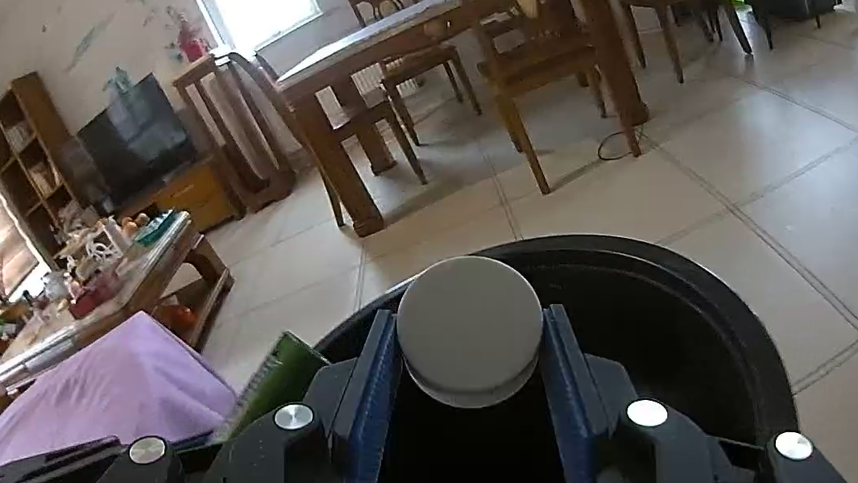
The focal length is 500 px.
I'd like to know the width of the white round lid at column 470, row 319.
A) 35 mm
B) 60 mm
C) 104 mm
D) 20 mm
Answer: A
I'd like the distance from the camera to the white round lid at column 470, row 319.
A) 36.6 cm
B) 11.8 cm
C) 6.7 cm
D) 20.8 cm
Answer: B
